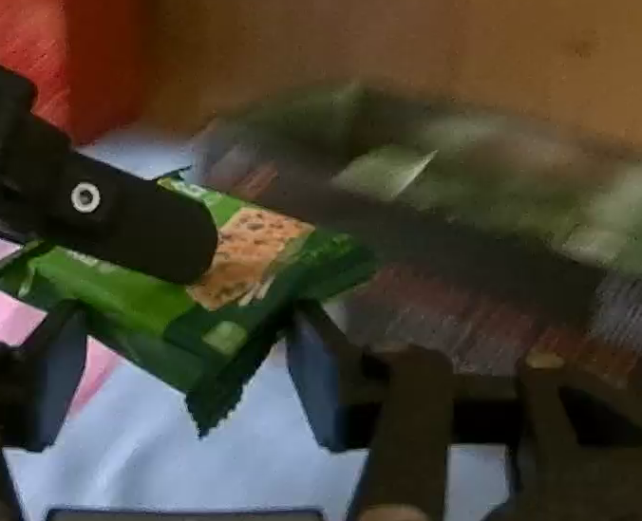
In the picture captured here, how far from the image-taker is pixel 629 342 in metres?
0.20

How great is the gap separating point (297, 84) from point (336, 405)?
1.367 feet

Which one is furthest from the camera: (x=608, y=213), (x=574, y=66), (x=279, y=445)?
(x=574, y=66)

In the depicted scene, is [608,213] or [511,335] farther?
[608,213]

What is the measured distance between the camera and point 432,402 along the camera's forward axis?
87 millimetres

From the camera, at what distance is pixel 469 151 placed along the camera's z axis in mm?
338

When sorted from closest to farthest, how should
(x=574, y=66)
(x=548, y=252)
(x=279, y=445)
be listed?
(x=548, y=252), (x=279, y=445), (x=574, y=66)

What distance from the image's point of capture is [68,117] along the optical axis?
45.2 centimetres

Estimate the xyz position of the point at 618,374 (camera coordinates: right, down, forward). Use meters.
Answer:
(0.094, 0.038, 0.208)

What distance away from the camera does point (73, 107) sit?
0.46 metres

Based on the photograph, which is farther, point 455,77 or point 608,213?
point 455,77

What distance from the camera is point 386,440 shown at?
0.256 ft

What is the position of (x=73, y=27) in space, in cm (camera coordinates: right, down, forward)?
(-16.2, -15.3, 42.8)

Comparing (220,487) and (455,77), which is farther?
(455,77)

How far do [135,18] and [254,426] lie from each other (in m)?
0.36

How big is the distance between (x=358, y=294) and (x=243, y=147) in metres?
0.07

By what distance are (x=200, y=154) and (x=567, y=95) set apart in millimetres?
262

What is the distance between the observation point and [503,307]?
22.2cm

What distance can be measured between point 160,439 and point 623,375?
0.503ft

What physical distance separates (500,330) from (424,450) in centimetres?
15.7

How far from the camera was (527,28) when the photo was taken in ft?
1.35

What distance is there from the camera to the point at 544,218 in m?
0.33

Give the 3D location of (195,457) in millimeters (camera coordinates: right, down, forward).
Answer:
(-40, 67, 230)
